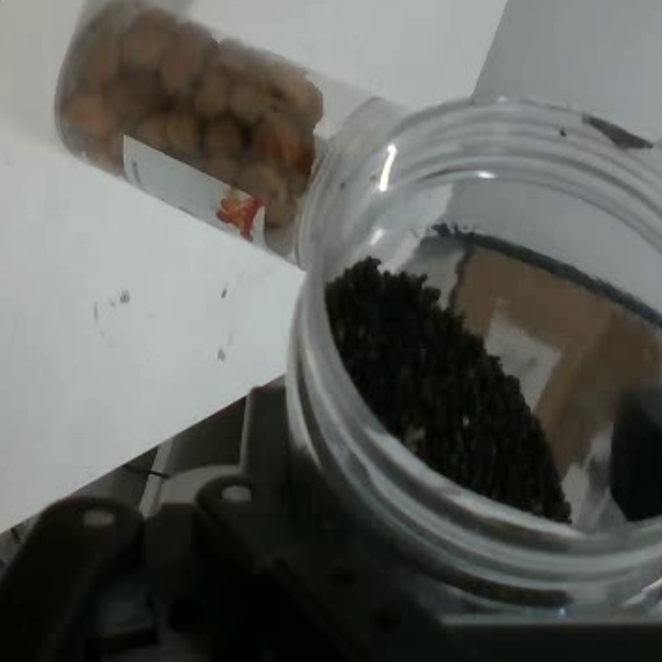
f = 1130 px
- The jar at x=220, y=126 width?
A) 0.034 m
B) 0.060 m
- B) 0.060 m
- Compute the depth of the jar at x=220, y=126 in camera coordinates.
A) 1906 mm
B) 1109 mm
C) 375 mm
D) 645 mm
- C) 375 mm
